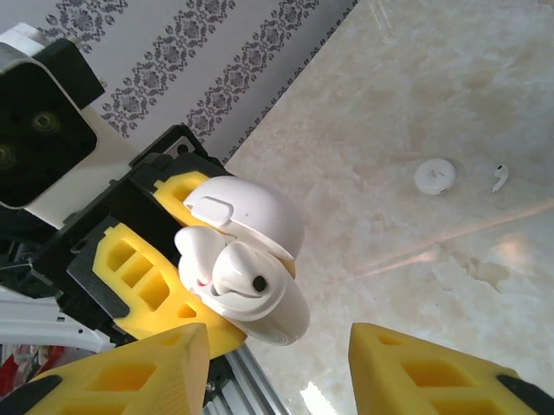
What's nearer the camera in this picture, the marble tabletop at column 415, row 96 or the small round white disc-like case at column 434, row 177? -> small round white disc-like case
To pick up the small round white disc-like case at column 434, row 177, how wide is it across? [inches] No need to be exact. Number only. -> 2
